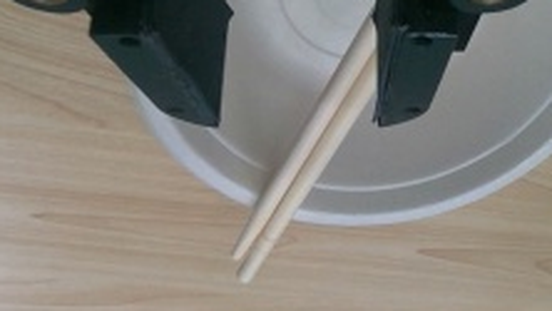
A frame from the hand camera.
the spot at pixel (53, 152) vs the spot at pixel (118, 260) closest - The spot at pixel (53, 152).
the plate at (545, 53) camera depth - 16.2cm.
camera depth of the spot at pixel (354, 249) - 27.5cm.
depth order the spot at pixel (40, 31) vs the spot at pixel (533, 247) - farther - The spot at pixel (533, 247).
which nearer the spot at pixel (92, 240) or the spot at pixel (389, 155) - The spot at pixel (389, 155).
